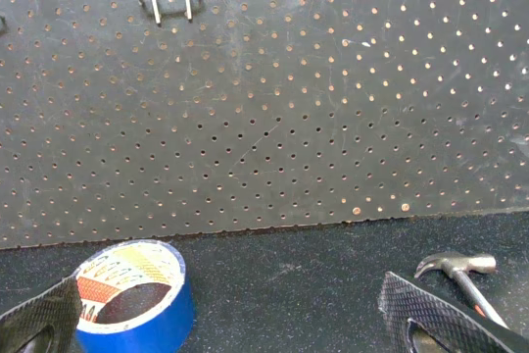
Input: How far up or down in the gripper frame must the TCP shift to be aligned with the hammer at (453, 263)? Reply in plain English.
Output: Go 11.6 centimeters down.
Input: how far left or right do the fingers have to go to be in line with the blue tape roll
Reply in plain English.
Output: About 5.3 centimeters left.
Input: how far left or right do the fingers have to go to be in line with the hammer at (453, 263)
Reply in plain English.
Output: About 18.6 centimeters right.
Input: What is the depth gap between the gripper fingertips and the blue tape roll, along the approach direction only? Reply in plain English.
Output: Around 6.9 centimeters forward.
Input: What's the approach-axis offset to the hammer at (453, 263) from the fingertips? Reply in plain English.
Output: I'd say 13.4 centimeters.
